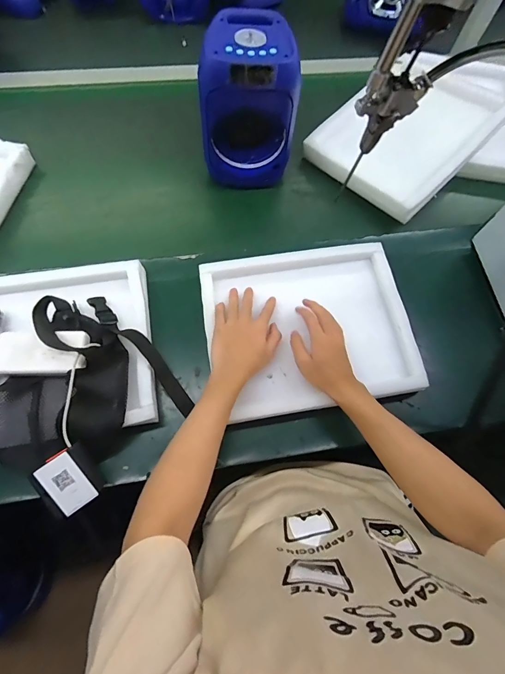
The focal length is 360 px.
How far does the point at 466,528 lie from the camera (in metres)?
0.422

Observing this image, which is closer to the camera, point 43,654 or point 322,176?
point 322,176

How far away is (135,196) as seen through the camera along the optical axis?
841 mm

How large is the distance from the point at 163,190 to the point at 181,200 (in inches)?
1.87

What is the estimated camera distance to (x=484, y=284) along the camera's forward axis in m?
0.714

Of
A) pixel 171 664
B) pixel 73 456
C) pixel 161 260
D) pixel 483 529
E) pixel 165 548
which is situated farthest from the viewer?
pixel 161 260

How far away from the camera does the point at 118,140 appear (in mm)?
806

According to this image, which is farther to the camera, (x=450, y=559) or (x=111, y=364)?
(x=111, y=364)

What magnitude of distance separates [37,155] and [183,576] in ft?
2.778

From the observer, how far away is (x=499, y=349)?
66.1cm

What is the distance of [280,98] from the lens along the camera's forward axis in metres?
0.631

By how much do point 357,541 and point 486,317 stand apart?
525 millimetres

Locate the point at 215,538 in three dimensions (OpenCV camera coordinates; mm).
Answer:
(-56, 309, 550)

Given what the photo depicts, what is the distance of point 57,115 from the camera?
2.494 feet

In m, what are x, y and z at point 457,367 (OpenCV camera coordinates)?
(0.396, 0.058, 0.692)

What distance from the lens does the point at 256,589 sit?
33.0 centimetres

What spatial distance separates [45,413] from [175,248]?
19.03 inches

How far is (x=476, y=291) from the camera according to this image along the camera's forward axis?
2.373 feet

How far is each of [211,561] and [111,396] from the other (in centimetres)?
28.5

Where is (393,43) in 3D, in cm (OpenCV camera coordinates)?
(10.9, -22.6, 27.6)

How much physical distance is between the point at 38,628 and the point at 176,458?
1049 millimetres

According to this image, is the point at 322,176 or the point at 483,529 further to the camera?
the point at 322,176

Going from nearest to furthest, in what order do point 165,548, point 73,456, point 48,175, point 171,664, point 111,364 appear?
point 171,664
point 165,548
point 73,456
point 111,364
point 48,175
